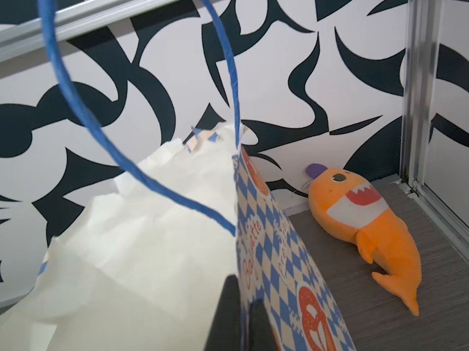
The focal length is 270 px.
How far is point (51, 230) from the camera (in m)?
0.53
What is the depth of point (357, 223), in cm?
41.6
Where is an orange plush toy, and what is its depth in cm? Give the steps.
Pixel: (352, 212)
Edge pixels: (307, 166), (420, 280)
Size in pixels = √((420 - 307)² + (280 - 166)²) = 161 px
Actual size ≈ 25.9 cm
Distance from the camera = focal length × actual size / size in pixels = 270 × 25.9 / 161 = 43.4 cm
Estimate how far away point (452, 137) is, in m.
0.45
